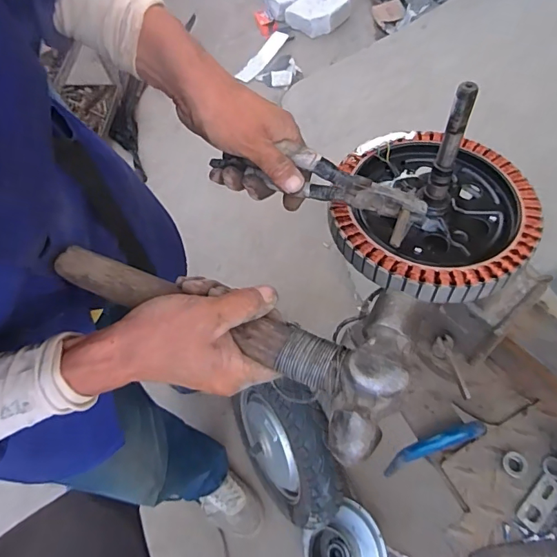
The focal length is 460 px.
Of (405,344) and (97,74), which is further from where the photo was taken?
(97,74)

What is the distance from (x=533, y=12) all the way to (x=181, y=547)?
2128 millimetres

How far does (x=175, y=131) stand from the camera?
1989mm

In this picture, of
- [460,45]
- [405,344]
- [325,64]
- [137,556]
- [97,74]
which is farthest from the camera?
[97,74]

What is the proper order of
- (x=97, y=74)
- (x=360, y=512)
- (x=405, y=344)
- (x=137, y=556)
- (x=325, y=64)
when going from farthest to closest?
(x=97, y=74) → (x=325, y=64) → (x=360, y=512) → (x=137, y=556) → (x=405, y=344)

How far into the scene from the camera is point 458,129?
36.2cm

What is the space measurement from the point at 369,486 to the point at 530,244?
106.2cm

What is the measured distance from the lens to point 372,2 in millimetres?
2243

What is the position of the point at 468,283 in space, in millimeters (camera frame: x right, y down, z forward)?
(163, 3, 385)

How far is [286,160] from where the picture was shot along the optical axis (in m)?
0.389

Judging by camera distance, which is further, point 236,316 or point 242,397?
point 242,397

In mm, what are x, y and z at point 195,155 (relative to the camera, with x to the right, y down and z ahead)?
(-348, -524, 1939)

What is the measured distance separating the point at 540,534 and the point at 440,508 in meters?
0.807

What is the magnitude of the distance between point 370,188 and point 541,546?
426 millimetres

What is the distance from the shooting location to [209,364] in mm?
331

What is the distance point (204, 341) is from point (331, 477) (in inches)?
30.03

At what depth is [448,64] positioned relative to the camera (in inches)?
67.03

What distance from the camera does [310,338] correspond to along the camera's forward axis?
336mm

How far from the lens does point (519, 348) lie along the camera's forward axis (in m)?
0.481

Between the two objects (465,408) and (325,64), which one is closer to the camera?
(465,408)

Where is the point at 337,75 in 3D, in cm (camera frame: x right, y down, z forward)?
(26.7, -91.2, 198.5)

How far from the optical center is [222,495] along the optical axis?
4.150 feet

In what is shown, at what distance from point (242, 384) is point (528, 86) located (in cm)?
167.0
